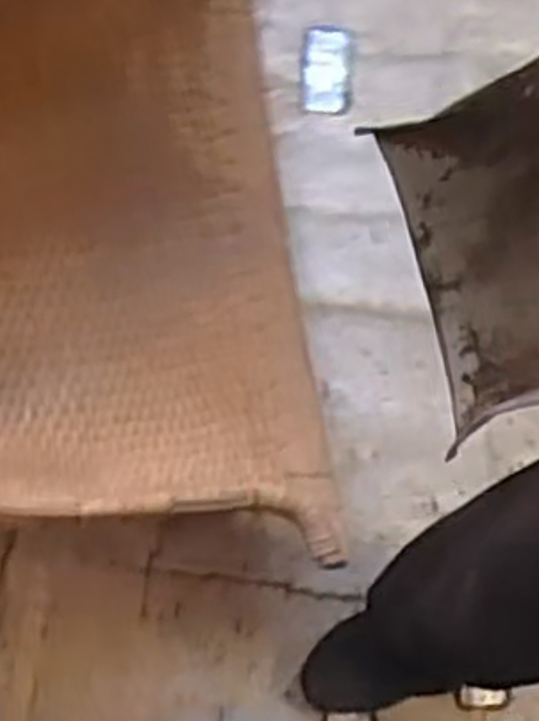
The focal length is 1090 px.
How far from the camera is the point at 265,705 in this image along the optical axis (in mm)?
1112

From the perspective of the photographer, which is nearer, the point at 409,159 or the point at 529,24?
the point at 409,159

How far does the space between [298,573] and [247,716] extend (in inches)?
5.90

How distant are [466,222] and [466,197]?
1.9 cm

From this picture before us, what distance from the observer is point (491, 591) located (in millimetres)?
731

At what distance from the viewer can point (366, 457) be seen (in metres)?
1.19

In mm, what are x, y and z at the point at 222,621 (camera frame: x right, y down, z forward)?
(-50, 266, 1128)

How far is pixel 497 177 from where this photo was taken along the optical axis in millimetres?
816

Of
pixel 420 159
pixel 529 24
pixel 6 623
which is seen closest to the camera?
pixel 420 159

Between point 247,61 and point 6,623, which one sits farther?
point 247,61

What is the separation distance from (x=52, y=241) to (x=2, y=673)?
1.496 ft

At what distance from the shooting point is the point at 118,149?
1.22 m

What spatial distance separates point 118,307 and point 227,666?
391 millimetres

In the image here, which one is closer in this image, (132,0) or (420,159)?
(420,159)

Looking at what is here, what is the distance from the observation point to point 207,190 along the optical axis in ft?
4.08

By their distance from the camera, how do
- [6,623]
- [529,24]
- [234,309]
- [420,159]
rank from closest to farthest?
[420,159] → [6,623] → [234,309] → [529,24]

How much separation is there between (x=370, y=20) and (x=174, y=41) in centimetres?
26.2

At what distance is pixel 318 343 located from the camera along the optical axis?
1220mm

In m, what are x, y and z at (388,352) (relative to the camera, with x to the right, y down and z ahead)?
(0.130, -0.010, 1.237)

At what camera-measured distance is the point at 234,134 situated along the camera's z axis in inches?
49.61

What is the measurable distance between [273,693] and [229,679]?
47mm

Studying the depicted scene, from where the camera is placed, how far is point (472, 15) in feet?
4.54

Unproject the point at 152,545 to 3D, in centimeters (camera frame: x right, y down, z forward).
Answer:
(-12.2, 19.1, 113.2)
